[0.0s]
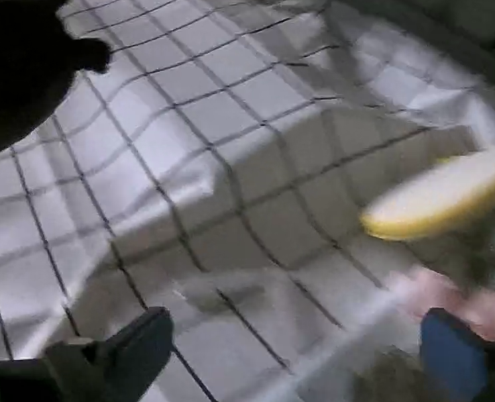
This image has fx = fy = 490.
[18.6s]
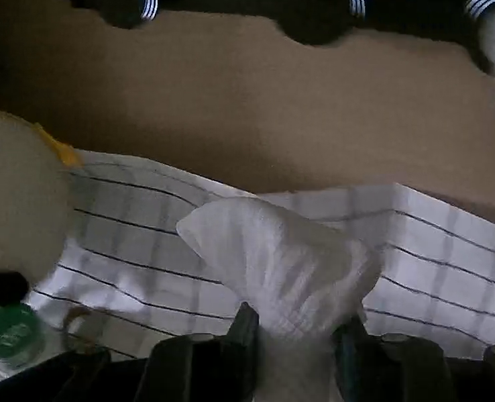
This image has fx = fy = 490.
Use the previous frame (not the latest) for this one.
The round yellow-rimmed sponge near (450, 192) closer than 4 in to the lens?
No.
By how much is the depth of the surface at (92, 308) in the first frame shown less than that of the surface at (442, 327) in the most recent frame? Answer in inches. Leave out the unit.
8.2
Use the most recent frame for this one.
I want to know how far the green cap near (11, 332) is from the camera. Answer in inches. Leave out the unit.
17.0
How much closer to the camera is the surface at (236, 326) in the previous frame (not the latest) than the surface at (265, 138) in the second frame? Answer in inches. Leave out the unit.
6.9
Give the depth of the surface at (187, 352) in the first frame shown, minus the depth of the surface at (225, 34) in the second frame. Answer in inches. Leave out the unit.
-5.4
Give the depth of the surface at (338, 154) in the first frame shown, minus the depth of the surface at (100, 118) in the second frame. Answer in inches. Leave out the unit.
-6.2
